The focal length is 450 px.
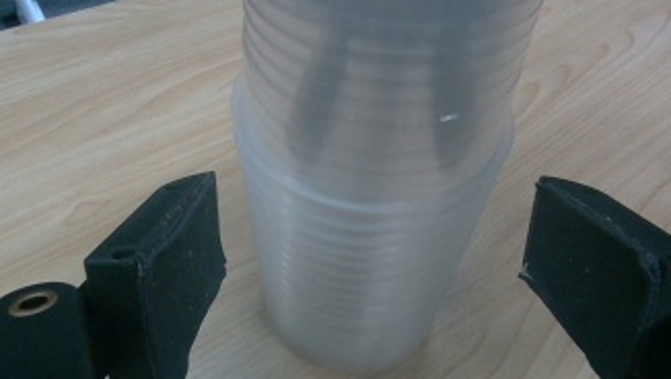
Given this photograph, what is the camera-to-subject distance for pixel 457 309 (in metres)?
0.185

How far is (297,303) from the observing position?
13.8 cm

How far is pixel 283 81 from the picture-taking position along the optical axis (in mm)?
87

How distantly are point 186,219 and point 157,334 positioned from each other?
2.1cm

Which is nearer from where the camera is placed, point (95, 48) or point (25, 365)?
point (25, 365)

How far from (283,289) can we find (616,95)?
263 mm

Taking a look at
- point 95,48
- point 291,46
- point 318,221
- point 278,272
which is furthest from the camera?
point 95,48

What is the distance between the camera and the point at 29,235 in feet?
0.651

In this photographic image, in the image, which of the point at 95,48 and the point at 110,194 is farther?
the point at 95,48

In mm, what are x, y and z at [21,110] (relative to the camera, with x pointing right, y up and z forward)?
(-181, 46, 253)

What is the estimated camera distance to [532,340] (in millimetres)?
177

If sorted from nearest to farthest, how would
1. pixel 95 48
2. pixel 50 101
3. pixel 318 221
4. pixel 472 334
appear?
pixel 318 221 → pixel 472 334 → pixel 50 101 → pixel 95 48

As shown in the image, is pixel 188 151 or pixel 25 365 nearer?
pixel 25 365

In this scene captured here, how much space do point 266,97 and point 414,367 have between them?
12.3cm

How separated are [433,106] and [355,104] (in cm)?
1.5

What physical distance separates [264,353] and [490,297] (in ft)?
0.316

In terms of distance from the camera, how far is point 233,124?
25.4 cm

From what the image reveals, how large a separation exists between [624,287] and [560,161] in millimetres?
191

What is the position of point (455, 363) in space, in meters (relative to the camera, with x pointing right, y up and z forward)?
(0.046, -0.066, 0.170)

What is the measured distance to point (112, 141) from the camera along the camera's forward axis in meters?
0.240

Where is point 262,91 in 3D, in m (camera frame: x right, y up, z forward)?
(-0.015, 0.021, 0.094)

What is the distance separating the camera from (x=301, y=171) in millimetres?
97

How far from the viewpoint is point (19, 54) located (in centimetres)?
28.9
